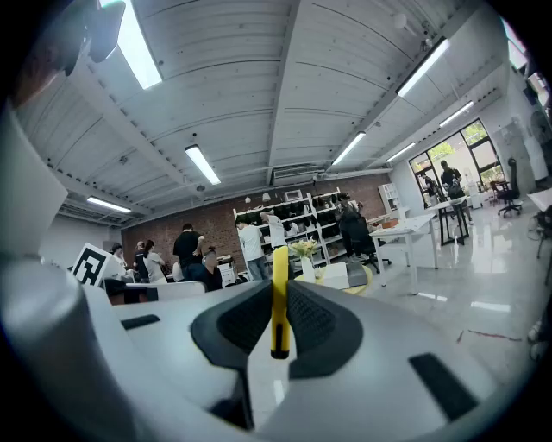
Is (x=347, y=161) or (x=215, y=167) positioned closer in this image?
(x=215, y=167)

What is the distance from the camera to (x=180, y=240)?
83.38 inches

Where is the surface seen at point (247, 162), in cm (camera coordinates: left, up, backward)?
(75.6, 131.6, -289.7)

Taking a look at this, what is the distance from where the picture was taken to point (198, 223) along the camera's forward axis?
3624 millimetres

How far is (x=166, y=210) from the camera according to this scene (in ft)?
11.27

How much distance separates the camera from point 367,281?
0.58m

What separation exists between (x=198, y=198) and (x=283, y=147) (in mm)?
2981

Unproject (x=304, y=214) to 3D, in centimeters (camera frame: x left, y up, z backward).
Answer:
(-68.5, 9.4, -337.2)

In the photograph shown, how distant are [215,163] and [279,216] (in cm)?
196.0

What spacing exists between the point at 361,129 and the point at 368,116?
0.34 metres

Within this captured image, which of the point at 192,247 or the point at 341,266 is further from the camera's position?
the point at 192,247

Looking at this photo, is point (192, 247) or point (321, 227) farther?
point (321, 227)

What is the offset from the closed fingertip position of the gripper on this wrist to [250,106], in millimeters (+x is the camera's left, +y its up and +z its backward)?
(399, 1647, -1390)

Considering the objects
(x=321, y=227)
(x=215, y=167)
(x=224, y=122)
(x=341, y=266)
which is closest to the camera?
(x=341, y=266)

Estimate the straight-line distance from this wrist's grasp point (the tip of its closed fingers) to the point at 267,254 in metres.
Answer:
3.12

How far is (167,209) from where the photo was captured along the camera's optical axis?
3.45 meters

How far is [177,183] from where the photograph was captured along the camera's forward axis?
272.9 cm

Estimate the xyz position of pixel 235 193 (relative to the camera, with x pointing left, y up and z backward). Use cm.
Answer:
(133.8, 74.1, -380.1)

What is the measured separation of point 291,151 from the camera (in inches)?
113.73

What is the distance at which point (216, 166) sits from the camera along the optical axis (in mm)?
2639

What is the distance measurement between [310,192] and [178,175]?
12.087 ft

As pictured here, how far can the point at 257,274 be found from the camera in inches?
93.49

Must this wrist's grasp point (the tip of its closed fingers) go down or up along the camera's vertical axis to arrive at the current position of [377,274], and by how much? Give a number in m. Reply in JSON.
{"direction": "down", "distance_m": 0.927}

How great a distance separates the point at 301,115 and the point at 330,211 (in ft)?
8.12

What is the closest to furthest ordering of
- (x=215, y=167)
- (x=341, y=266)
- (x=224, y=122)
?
(x=341, y=266), (x=224, y=122), (x=215, y=167)

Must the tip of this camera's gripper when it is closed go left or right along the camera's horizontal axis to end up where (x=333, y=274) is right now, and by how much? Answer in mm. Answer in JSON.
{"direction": "right", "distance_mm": 335}

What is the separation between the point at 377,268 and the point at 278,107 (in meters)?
3.02
